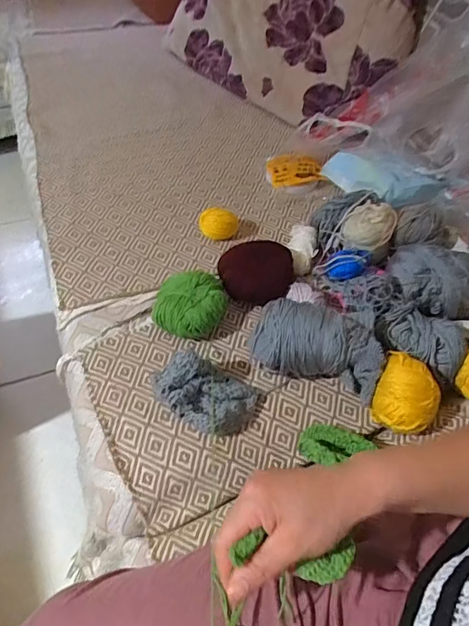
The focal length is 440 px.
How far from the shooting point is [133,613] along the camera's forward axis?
0.359 m

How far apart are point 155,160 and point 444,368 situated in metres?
0.618

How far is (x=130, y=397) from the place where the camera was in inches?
20.67

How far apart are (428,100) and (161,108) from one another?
0.542 m

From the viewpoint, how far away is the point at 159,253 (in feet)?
2.222

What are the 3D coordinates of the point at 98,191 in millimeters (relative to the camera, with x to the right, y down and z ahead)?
(-235, -209, 760)

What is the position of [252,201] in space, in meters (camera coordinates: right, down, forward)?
(0.032, -0.198, 0.787)

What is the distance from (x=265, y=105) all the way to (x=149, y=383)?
30.17 inches

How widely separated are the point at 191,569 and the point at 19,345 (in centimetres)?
84.7

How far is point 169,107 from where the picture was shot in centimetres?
96.8

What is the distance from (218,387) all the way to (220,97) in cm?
78.4

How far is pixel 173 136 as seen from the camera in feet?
2.934

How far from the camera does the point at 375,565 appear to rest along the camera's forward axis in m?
0.345

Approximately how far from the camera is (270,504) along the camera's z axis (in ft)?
0.956

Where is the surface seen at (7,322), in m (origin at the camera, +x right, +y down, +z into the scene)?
(-0.548, 0.022, 1.064)

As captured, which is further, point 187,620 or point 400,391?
point 400,391

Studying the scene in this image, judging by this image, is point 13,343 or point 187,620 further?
point 13,343

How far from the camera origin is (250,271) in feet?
2.011

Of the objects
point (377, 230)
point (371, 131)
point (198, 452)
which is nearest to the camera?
point (198, 452)

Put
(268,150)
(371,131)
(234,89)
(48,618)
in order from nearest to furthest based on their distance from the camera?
(48,618) → (371,131) → (268,150) → (234,89)

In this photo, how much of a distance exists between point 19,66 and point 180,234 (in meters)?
0.768

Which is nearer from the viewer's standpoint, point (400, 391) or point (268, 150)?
point (400, 391)

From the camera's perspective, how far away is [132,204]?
740 mm
